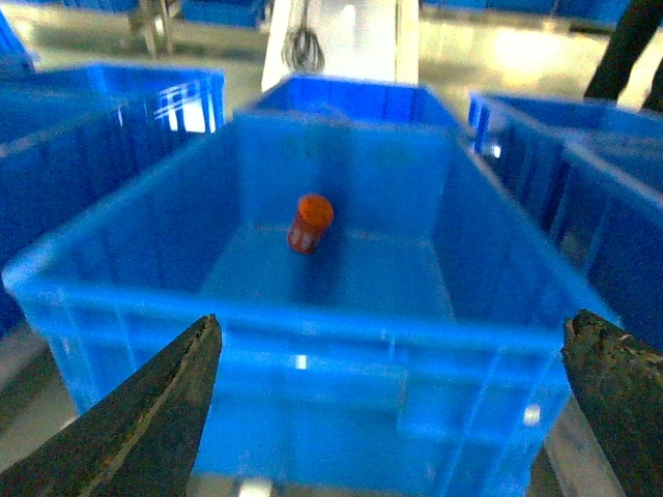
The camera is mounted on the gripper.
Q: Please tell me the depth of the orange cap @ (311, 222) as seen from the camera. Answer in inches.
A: Roughly 21.0 in.
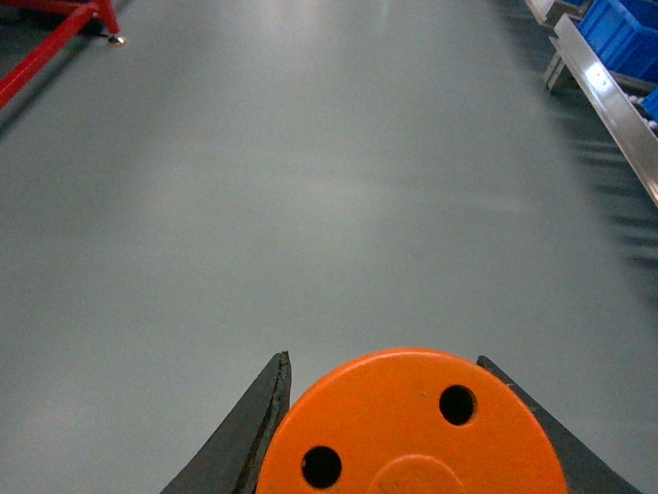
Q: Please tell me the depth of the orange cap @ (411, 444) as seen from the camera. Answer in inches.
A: Roughly 2.4 in.
